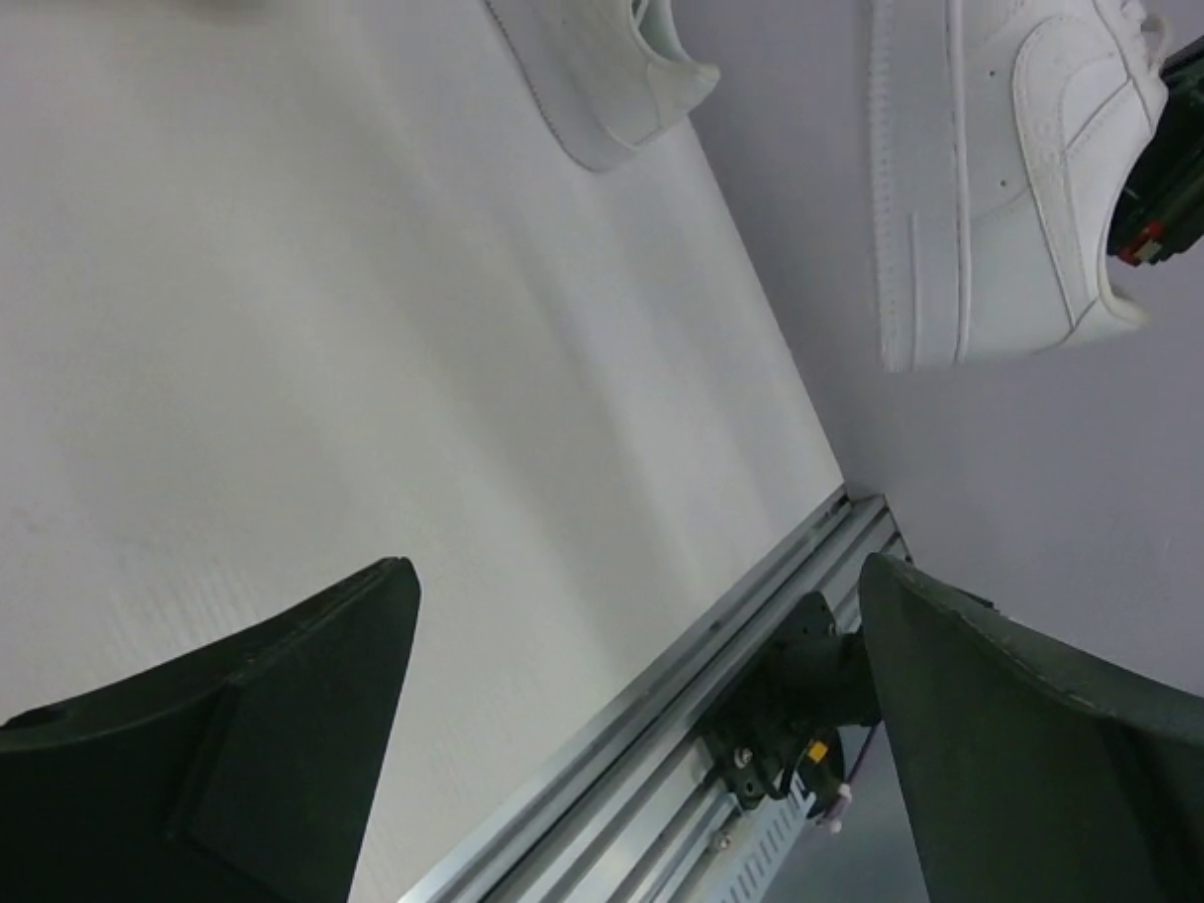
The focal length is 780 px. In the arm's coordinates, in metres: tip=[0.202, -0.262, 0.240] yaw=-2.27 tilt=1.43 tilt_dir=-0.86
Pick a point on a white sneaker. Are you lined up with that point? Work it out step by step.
White sneaker: at (1012, 107)
Where the gripper would land if lowered straight down: (201, 719)
Offset right in the picture ≈ 0.132 m
Offset up in the picture ≈ 0.204 m
Picture right, in the arm's axes = (cos(yaw), sin(yaw)) = (cos(-2.27), sin(-2.27)) = (-0.644, -0.765)
Picture up, in the arm's axes = (-sin(yaw), cos(yaw)) = (0.765, -0.644)
Move = offset right · picture right + offset up · picture up = 0.132 · (-0.644, -0.765) + 0.204 · (0.765, -0.644) = (0.071, -0.232) m
Goal = tip + move = (0.202, -0.262) + (0.071, -0.232) = (0.273, -0.494) m
Distance to move = √(0.071² + (-0.232)²) = 0.243 m
Lined up (within 0.02 m)? 0.243 ≥ 0.02, so no
